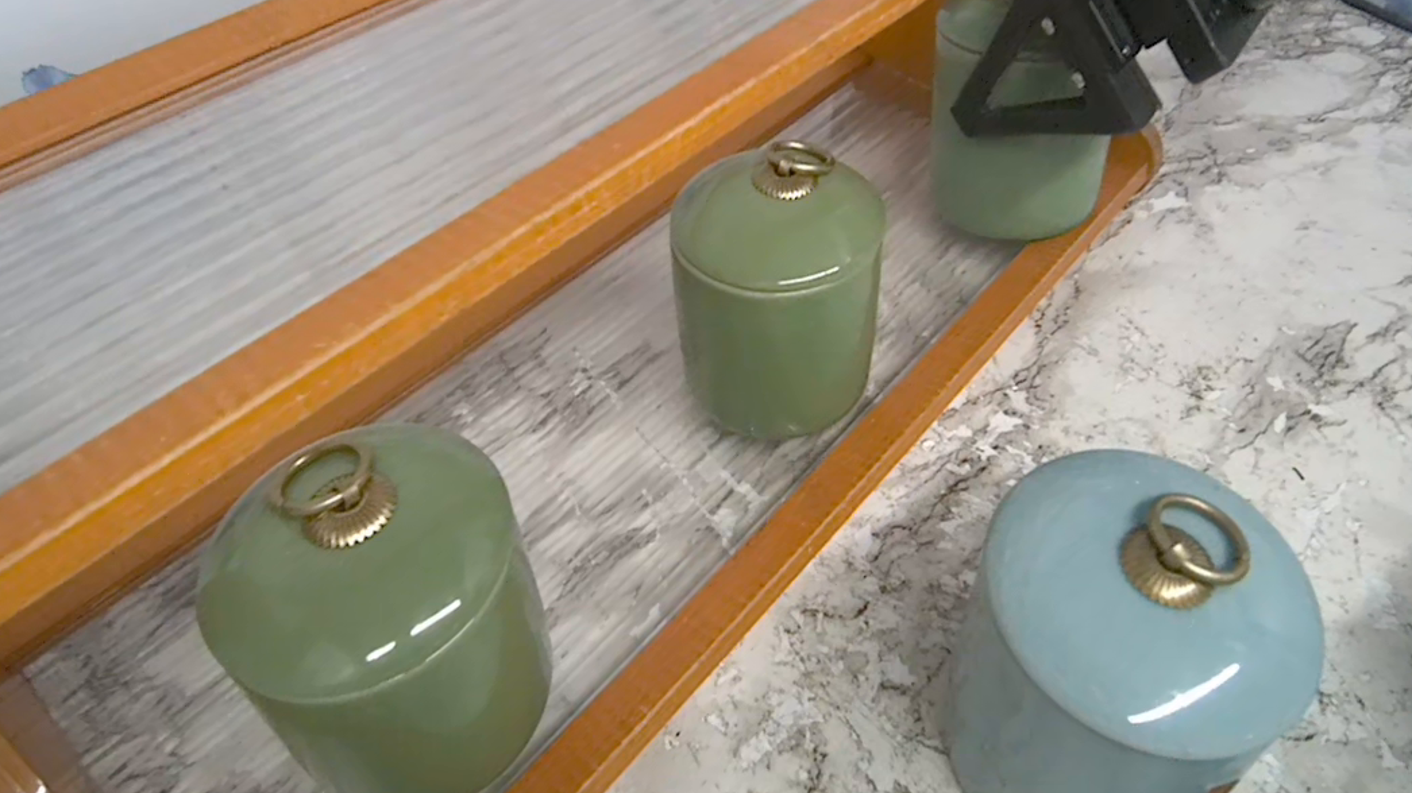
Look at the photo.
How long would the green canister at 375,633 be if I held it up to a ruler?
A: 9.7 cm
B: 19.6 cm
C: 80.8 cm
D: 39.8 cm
A
